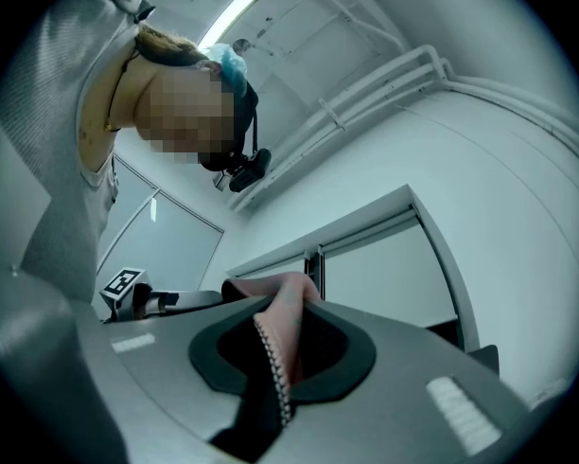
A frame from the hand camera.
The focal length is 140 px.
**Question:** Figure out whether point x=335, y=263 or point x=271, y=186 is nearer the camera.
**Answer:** point x=335, y=263

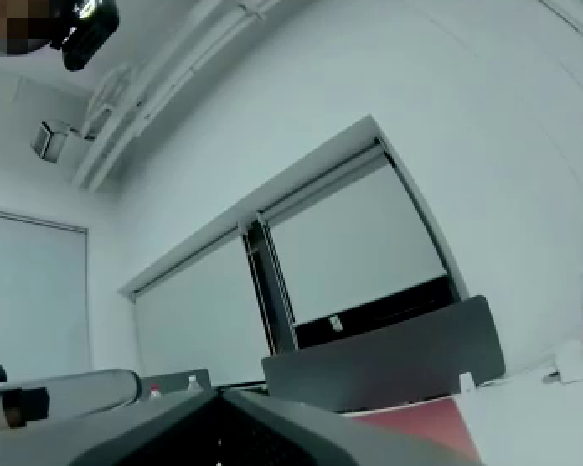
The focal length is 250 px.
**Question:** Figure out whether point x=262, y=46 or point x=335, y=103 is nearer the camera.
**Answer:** point x=335, y=103

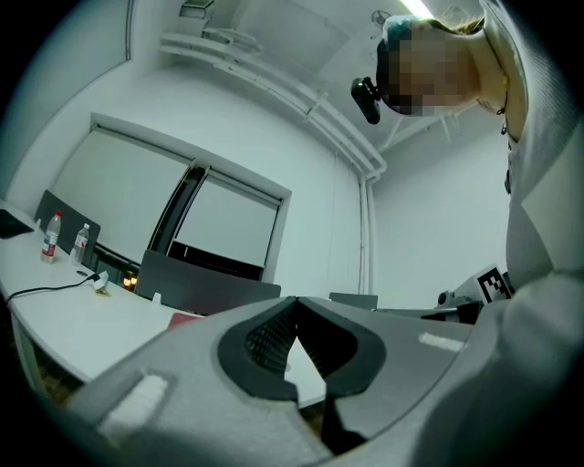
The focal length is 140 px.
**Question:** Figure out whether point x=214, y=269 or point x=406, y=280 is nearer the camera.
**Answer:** point x=214, y=269

